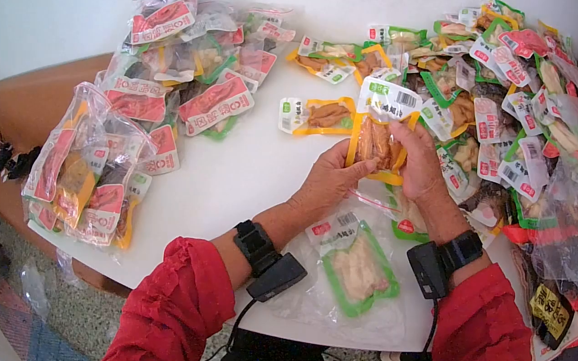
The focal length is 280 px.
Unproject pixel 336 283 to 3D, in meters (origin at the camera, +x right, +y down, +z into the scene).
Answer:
(0.058, 0.128, 0.325)

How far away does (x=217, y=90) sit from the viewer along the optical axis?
0.487 metres

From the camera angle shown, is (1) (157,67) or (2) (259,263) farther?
(1) (157,67)

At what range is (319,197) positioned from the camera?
33.1 cm

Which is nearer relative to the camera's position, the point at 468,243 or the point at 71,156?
the point at 468,243

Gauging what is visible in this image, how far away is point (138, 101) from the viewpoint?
446 mm

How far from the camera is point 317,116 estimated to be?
0.462 metres

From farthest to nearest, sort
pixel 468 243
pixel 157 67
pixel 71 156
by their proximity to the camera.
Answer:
pixel 157 67 → pixel 71 156 → pixel 468 243

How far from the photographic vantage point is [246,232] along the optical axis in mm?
317

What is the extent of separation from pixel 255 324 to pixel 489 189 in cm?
39.3

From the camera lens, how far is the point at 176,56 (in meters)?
0.461

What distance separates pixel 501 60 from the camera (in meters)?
0.328

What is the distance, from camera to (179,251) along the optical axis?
0.297 metres

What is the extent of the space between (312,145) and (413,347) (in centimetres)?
33.3

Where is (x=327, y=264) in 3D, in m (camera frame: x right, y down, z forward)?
(0.048, 0.106, 0.337)

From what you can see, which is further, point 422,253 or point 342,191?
point 342,191

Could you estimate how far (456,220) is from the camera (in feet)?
0.937

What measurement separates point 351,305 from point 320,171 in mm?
170

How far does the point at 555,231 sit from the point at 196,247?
46.6 cm

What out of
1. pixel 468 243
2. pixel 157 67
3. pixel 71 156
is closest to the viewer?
pixel 468 243

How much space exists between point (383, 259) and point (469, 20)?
1.509 ft

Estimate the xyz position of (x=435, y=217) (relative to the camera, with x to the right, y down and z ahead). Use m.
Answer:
(0.176, 0.047, 0.302)

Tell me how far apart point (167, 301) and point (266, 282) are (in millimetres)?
117
